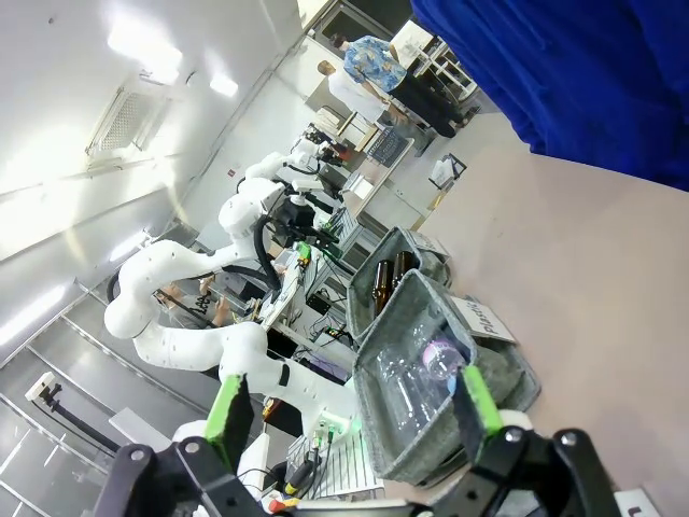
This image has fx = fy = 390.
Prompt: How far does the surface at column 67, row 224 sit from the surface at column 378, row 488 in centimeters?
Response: ~305.0 cm

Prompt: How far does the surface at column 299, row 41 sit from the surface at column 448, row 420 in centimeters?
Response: ~582.5 cm

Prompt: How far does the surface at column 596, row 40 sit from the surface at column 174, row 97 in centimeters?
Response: ~350.0 cm

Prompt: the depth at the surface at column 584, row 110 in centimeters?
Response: ~51.1 cm

